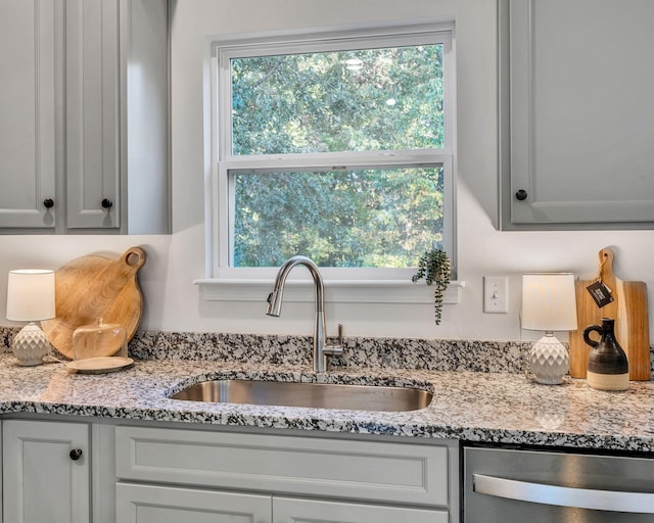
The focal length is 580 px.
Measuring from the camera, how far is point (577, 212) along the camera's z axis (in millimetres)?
1687

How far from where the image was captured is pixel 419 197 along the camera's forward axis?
2.17m

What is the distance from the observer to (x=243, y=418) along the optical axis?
1.51m

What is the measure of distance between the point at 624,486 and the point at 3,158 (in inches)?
85.8

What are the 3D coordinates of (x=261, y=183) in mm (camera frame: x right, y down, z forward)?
(-263, -312, 2307)

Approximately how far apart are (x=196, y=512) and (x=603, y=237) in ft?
5.03

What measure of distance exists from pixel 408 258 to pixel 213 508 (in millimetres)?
1099

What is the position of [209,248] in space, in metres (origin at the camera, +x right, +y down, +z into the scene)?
(-0.46, -0.05, 2.27)

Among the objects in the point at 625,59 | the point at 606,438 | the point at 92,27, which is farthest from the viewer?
the point at 92,27

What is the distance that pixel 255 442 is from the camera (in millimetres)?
1524

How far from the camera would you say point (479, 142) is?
2.01 m

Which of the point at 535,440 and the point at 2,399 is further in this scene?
the point at 2,399

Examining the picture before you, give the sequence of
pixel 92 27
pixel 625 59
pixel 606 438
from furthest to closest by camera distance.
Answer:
pixel 92 27, pixel 625 59, pixel 606 438

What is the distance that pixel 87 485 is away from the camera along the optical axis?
1632 millimetres

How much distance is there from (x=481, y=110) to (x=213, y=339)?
4.23ft

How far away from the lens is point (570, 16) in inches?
66.2

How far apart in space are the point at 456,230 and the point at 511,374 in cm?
54

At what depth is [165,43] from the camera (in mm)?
2225

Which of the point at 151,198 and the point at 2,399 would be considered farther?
the point at 151,198

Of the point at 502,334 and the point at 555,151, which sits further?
the point at 502,334

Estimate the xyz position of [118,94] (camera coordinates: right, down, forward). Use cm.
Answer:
(-71, -57, 197)

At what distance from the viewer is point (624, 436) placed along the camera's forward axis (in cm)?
133

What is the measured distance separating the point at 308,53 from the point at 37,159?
1.07m
